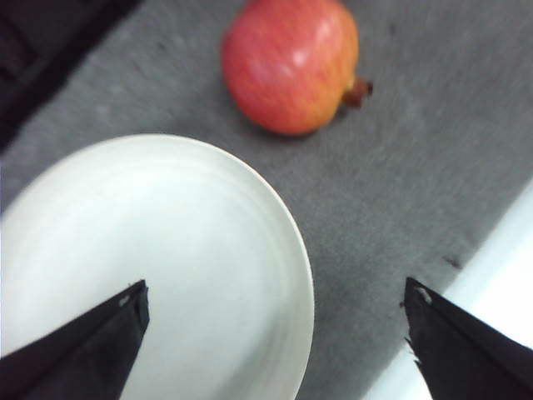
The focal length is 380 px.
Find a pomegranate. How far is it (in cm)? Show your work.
Position in the image: (291, 50)
Opposite edges: (225, 80), (357, 45)
Apparent size = √((357 - 225)² + (80 - 45)²) = 137 px
Real size ≈ 7.5 cm
Depth = focal length · real size / apparent size = 380 · 7.5 / 137 = 20.8 cm
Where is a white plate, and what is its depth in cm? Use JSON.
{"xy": [169, 212], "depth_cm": 24.6}
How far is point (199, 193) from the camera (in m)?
0.245
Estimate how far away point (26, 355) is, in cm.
8.0
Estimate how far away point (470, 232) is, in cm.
22.5
